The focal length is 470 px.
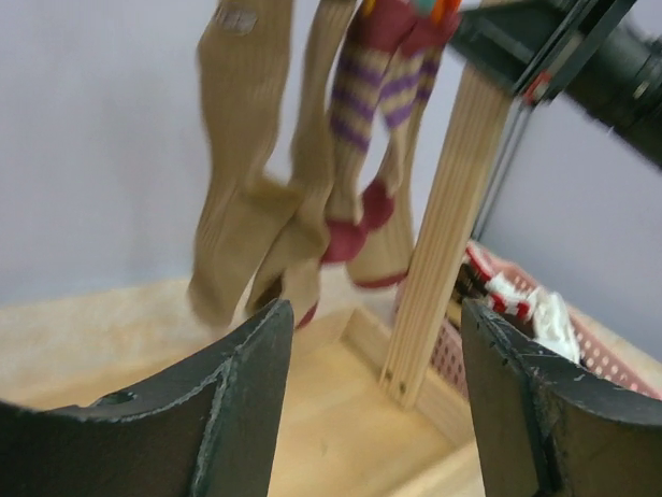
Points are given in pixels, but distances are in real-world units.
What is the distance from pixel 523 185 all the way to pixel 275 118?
741 mm

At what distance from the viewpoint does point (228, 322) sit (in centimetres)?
39.3

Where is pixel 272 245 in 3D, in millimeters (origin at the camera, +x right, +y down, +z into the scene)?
(-44, -2, 366)

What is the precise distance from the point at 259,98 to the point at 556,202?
2.431 feet

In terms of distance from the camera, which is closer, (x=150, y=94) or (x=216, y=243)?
(x=216, y=243)

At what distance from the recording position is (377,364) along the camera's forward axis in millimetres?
540

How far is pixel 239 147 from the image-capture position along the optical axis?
1.097 ft

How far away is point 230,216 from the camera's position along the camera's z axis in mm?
364

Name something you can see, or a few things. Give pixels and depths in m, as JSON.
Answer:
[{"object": "maroon cuff", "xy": [380, 28], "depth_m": 0.290}]

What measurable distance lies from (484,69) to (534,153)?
65.9cm

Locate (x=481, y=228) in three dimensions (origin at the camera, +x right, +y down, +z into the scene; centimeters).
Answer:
(34.0, -4.5, 101.6)

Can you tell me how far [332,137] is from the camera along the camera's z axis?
32.6 cm

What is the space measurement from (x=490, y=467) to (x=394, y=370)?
0.401 metres

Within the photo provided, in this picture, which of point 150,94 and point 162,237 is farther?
point 162,237

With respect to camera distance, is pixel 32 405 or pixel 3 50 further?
pixel 3 50

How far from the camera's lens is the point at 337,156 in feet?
1.079

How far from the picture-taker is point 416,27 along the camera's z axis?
29.3 centimetres

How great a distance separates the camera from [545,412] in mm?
71
